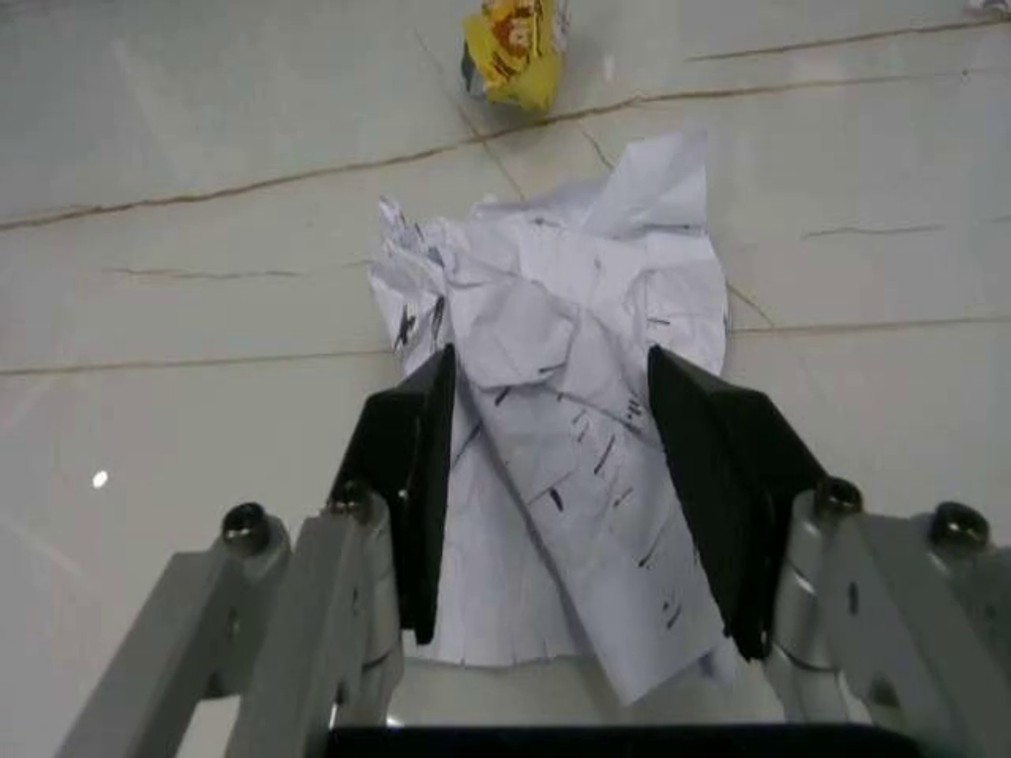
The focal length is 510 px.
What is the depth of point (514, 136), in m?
0.26
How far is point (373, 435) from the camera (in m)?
0.10
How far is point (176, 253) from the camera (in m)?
0.26
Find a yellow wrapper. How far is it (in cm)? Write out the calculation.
Pixel: (511, 40)
Opposite edges: (469, 55), (559, 55)
Apparent size = 559 − 469 = 90 px
Physical size ≈ 4.5 cm
Depth = focal length × physical size / apparent size = 510 × 4.5 / 90 = 25.5 cm
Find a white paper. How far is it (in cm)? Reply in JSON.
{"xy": [612, 243], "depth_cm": 17.8}
